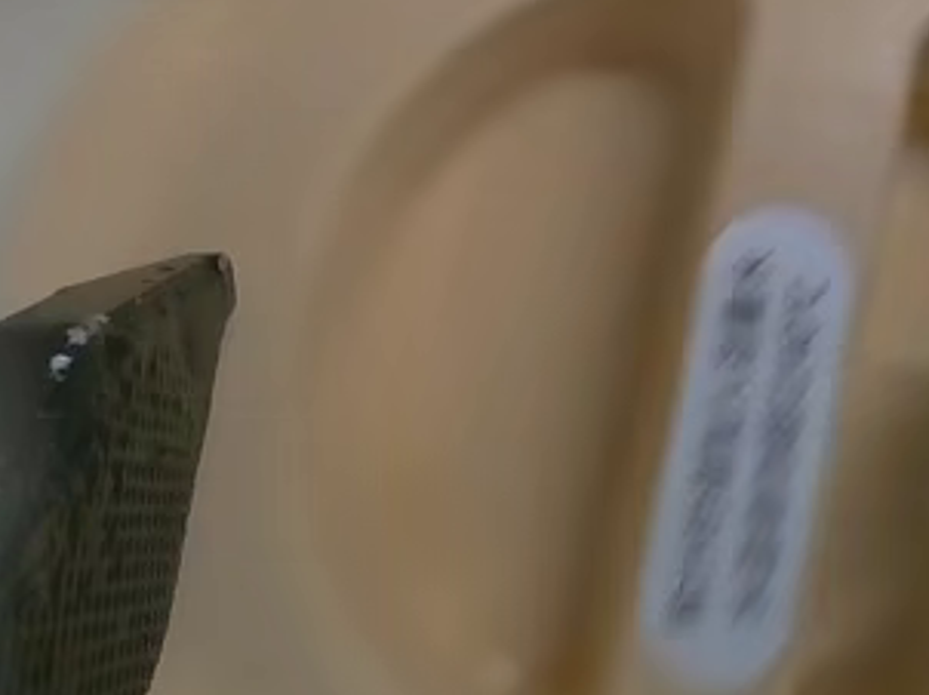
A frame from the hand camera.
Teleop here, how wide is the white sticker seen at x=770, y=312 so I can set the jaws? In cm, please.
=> 1.2 cm.
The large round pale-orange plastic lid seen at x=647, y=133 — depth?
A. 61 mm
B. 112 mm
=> B.
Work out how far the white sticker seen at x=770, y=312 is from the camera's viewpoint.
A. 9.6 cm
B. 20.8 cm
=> A.
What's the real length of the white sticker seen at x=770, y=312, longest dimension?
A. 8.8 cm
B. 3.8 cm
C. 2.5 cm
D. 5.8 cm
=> B.
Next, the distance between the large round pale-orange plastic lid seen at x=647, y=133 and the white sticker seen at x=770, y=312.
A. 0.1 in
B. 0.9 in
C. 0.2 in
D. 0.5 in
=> B.
